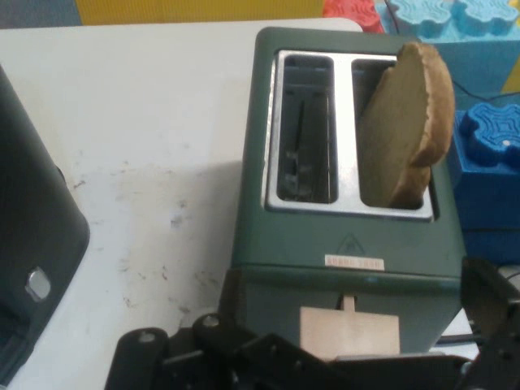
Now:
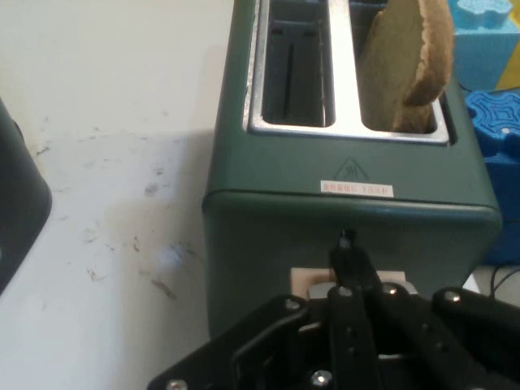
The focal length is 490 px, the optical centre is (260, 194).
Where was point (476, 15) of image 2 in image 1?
[483, 23]
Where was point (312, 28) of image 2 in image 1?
[321, 90]
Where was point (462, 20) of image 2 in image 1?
[470, 27]
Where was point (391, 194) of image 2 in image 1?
[382, 267]
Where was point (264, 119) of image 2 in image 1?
[278, 196]
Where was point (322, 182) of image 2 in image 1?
[326, 256]
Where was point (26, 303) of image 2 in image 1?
[72, 327]
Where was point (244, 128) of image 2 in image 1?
[262, 205]
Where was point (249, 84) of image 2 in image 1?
[266, 159]
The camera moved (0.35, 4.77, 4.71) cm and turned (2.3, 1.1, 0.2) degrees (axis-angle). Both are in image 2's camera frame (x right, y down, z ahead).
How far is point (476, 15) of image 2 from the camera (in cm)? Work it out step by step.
Same point in image 1: (483, 23)
Lens distortion: small
With the camera's turn undone = (483, 23) rotated by (-2.3, -1.1, -0.2) degrees = (468, 45)
Disparity in y = 45 - 15 = 30 px
Pixels from centre = 45 - 194 = -149 px
Depth = (focal length × move down - pixels from centre × move ahead) / disparity = (490 × 4.77 - (-149) × 4.71) / 30 = (2337.3 - (-701.79)) / 30 = 3039.09 / 30 = 101.3 cm
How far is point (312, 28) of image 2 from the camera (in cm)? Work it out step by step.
Same point in image 1: (321, 90)
Lens distortion: small
With the camera's turn undone = (321, 90) rotated by (-2.3, -1.1, -0.2) degrees = (311, 110)
Disparity in y = 110 - 28 = 82 px
Pixels from centre = 110 - 194 = -84 px
Depth = (focal length × move down - pixels from centre × move ahead) / disparity = (490 × 4.77 - (-84) × 4.71) / 82 = (2337.3 - (-395.64)) / 82 = 2732.94 / 82 = 33.3 cm
